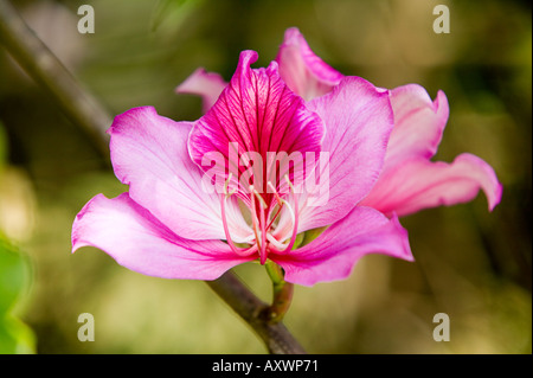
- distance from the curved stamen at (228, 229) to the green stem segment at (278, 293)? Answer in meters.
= 0.025
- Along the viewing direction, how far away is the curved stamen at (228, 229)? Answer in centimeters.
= 24.0
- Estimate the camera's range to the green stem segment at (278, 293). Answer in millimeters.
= 249
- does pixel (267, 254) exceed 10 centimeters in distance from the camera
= Yep.
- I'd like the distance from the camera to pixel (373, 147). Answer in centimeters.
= 22.7
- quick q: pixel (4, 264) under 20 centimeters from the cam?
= Nope.
